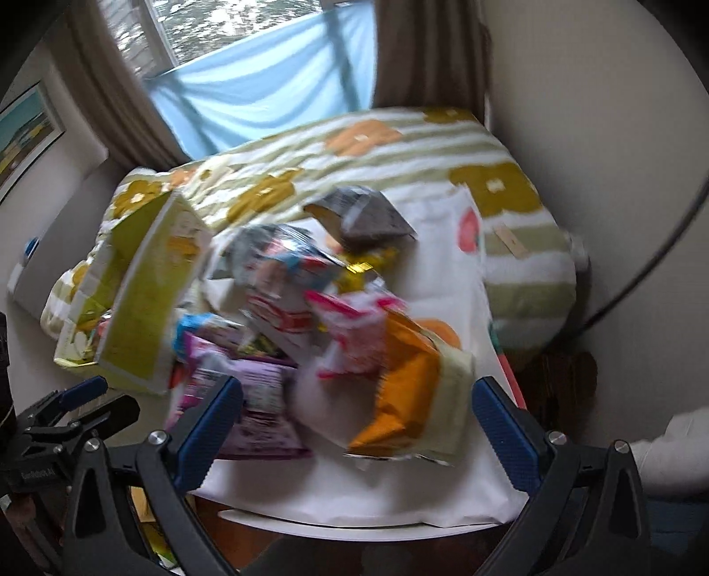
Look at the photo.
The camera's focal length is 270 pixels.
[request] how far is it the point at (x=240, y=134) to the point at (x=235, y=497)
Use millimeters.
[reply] 1625
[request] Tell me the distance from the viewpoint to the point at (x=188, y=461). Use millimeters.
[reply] 61
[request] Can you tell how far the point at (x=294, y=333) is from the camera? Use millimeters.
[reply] 270
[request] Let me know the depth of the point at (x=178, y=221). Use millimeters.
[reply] 329
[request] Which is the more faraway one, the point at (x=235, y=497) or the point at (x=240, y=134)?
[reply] point at (x=240, y=134)
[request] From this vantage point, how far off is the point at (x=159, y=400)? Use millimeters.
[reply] 285
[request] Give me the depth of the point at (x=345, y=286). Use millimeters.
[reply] 261
